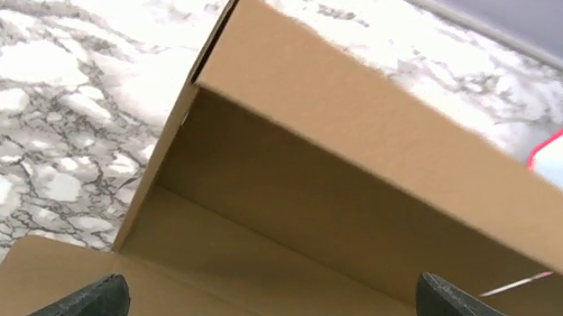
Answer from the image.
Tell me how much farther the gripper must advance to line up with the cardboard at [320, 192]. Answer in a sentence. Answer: The along-axis distance from the fingertips to the cardboard at [320, 192] works out to 0.124 meters.
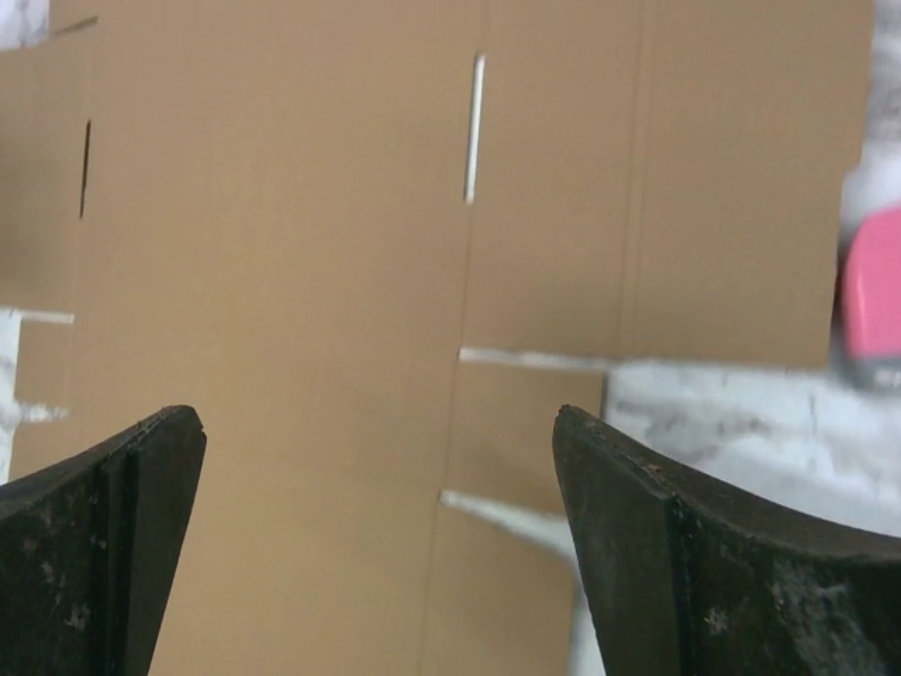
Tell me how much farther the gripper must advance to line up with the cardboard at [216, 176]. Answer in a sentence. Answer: The along-axis distance from the fingertips to the cardboard at [216, 176] works out to 0.189 meters.
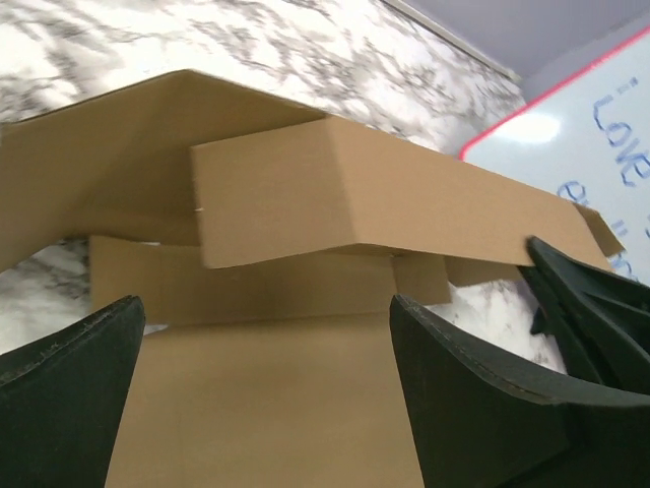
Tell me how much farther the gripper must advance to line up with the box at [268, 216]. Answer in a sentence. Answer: The along-axis distance from the fingertips to the box at [268, 216] works out to 0.038 meters.
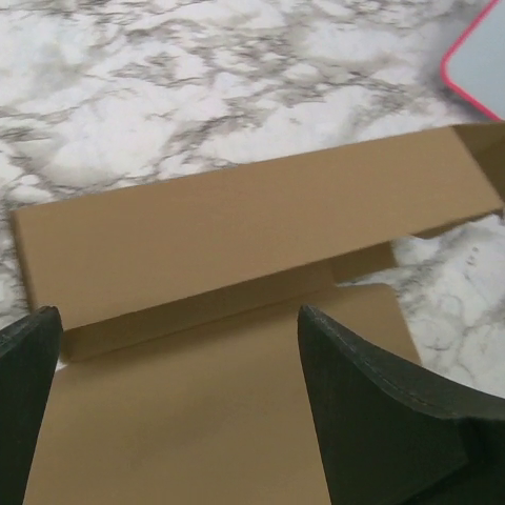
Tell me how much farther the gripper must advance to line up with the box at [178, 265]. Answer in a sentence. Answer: The along-axis distance from the fingertips to the box at [178, 265] works out to 0.052 meters.
